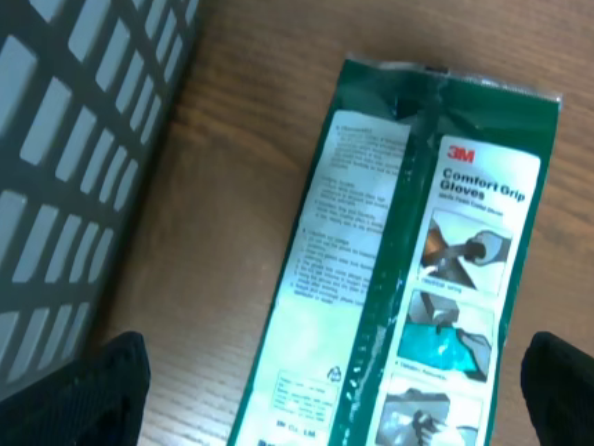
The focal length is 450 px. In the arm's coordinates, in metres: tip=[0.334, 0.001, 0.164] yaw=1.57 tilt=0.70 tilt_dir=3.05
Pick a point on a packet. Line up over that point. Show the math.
Packet: pixel (376, 367)
Going straight down, the gripper lands at: (305, 327)
Offset right in the picture: about 0.039 m
Offset up in the picture: about -0.020 m
Picture right, in the arm's axes = (cos(yaw), sin(yaw)) = (cos(1.57), sin(1.57)) = (0.001, 1.000)
Picture up, in the arm's axes = (-sin(yaw), cos(yaw)) = (-1.000, 0.001)
Move = offset right * picture right + offset up * picture up = 0.039 * (0.001, 1.000) + (-0.020) * (-1.000, 0.001) = (0.020, 0.039) m
New position = tip + move = (0.334, 0.001) + (0.020, 0.039) = (0.354, 0.040) m
Distance to move = sqrt(0.020^2 + 0.039^2) = 0.044 m
Lined up already (within 0.02 m)? 0.044 >= 0.02, so no
